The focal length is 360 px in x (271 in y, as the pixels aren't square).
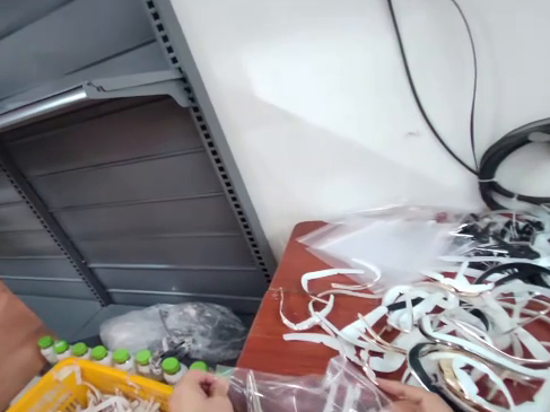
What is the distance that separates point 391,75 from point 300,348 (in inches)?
23.52

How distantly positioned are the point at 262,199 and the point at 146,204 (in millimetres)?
335

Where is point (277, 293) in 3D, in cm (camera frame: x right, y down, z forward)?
(0.0, 19.7, 63.8)

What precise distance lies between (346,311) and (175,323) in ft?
2.288

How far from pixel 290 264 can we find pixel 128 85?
519 mm

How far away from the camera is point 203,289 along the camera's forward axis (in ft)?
3.705

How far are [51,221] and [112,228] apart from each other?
250 millimetres

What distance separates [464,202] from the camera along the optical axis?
2.618 ft

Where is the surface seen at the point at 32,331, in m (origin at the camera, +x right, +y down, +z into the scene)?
(-0.753, 0.533, 0.998)

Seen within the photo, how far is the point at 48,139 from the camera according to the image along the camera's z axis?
90.2cm

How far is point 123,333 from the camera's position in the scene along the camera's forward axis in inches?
40.89

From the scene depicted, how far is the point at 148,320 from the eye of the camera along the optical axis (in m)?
1.116

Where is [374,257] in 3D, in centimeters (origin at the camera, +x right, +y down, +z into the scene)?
(16.4, 11.9, 68.9)

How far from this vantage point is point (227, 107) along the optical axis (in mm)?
755

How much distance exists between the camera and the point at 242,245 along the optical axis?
0.943m

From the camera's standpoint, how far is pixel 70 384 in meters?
0.847

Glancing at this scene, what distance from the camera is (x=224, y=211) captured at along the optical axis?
871 millimetres
